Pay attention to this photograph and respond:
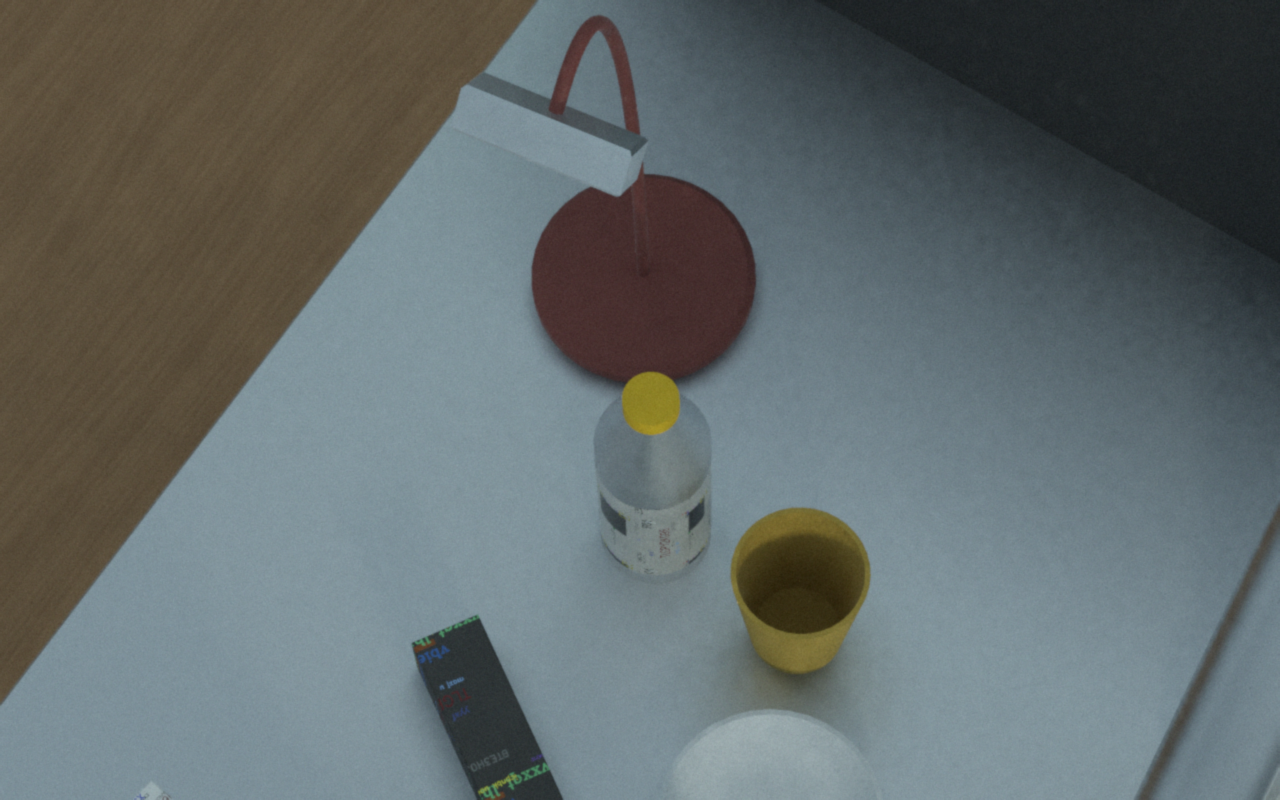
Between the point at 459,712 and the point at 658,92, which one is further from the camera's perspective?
the point at 658,92

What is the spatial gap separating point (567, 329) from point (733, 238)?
112 millimetres

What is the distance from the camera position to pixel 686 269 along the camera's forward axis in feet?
6.729

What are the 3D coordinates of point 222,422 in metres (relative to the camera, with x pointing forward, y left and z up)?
(2.039, 0.241, -0.013)

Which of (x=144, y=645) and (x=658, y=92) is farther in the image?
(x=658, y=92)

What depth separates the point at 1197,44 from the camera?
1914 mm

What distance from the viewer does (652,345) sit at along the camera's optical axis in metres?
2.033

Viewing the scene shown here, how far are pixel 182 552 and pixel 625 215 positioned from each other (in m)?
0.323

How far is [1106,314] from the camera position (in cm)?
205.5

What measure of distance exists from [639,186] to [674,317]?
126 mm

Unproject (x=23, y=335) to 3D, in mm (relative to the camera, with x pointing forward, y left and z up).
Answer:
(2776, 484, 51)

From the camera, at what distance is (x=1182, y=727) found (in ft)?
4.590

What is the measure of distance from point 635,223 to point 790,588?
223 mm

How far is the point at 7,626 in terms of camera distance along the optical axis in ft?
8.801

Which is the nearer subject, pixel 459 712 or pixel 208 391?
pixel 459 712

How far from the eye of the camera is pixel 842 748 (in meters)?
1.935

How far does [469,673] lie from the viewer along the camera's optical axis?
1933 millimetres

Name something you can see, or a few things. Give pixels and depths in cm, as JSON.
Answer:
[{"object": "bottle", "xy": [654, 481], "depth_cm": 186.3}]
